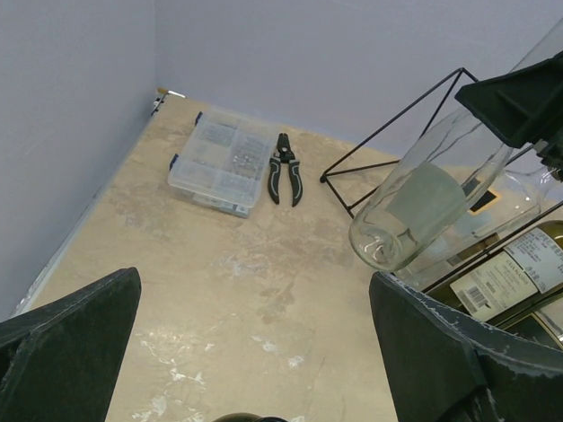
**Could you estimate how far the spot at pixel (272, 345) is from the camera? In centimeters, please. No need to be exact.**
48

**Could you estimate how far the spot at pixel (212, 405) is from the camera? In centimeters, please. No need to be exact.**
42

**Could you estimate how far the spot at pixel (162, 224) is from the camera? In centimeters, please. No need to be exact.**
56

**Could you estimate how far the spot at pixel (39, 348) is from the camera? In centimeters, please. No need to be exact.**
8

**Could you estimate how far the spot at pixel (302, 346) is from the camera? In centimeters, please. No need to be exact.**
49

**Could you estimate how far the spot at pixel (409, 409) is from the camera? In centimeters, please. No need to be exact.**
11

